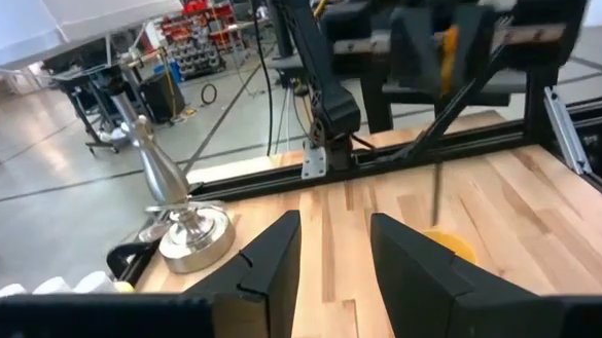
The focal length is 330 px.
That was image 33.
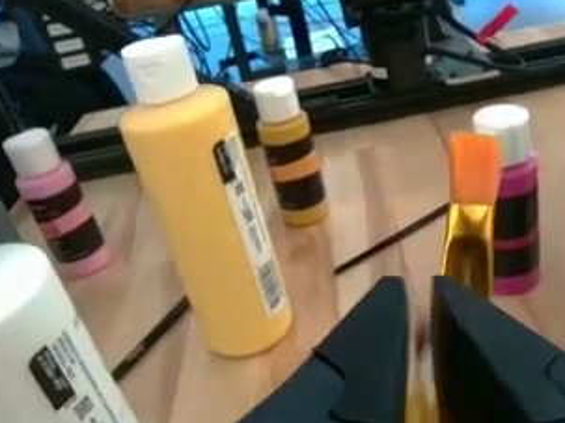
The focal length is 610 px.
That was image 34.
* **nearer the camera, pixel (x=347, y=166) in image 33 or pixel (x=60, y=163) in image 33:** pixel (x=347, y=166) in image 33
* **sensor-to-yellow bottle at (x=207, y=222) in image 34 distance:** 28.3 cm
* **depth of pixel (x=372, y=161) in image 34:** 48.0 cm
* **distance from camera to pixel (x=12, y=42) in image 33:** 31.4 cm
